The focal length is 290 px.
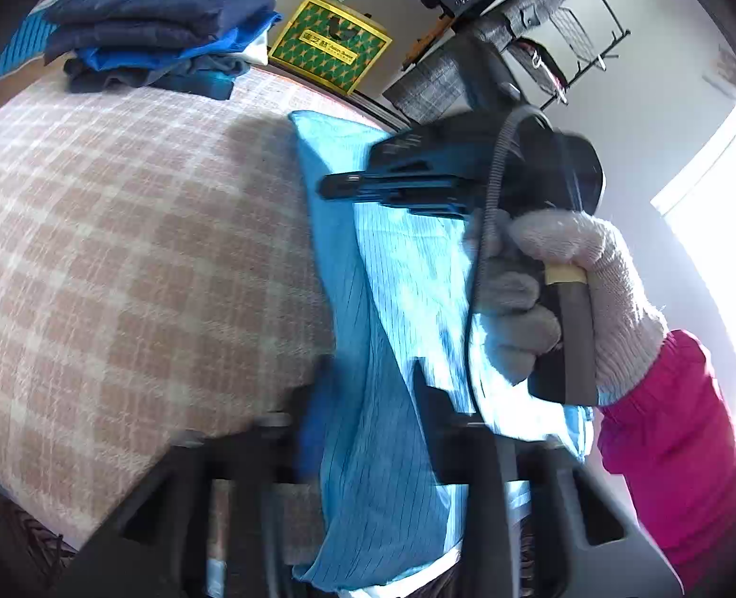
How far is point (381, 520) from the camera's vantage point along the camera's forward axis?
105 mm

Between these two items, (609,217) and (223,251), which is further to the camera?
(609,217)

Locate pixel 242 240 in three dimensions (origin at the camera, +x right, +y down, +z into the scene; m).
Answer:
(-0.087, -0.040, 0.189)

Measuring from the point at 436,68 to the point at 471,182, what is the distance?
86.6cm

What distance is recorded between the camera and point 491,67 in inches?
4.19

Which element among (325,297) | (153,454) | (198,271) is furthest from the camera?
(325,297)

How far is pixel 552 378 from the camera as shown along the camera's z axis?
0.368ft

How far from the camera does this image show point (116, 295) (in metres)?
0.116

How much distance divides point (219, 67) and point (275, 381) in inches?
13.78

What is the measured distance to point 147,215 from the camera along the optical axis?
149 mm

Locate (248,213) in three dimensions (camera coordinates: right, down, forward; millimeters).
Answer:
(-92, -65, 206)

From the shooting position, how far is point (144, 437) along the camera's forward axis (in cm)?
9.4

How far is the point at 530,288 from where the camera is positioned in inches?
4.67

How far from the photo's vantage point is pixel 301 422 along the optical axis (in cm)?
8.2

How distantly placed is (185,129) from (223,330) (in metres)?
0.212

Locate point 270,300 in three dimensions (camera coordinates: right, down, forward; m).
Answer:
(-0.062, 0.001, 0.180)

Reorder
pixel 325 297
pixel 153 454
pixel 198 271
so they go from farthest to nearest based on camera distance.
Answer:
1. pixel 325 297
2. pixel 198 271
3. pixel 153 454

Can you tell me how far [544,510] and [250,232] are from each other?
8.71 inches

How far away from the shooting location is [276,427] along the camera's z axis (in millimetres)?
77

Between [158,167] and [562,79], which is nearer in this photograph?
[158,167]

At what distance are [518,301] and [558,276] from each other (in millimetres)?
23

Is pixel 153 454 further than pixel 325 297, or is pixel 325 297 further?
pixel 325 297

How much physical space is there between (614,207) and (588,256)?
4.480ft
